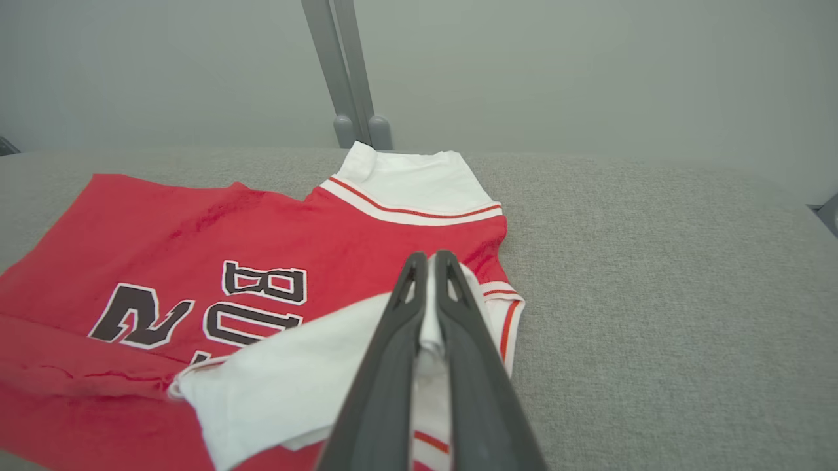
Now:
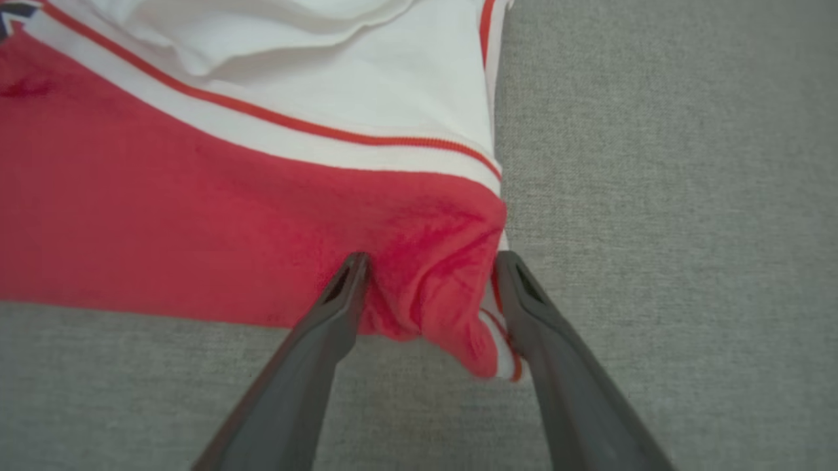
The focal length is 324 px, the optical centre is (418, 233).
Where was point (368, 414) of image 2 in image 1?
out of view
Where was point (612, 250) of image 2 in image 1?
out of view
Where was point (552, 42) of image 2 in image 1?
[554, 327]
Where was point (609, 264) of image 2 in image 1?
out of view
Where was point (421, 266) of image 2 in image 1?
out of view
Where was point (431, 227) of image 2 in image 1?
out of view
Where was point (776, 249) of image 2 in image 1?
out of view
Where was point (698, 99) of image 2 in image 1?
[669, 372]
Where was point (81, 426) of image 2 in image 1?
out of view
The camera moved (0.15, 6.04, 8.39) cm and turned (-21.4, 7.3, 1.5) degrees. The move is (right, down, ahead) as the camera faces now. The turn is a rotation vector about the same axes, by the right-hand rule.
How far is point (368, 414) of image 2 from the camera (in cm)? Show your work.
In image 1: out of view, so can't triangulate
Depth by eye ≈ 9.6 cm
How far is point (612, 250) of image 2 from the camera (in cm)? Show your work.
In image 1: out of view, so can't triangulate
Depth by eye ≈ 11.4 cm
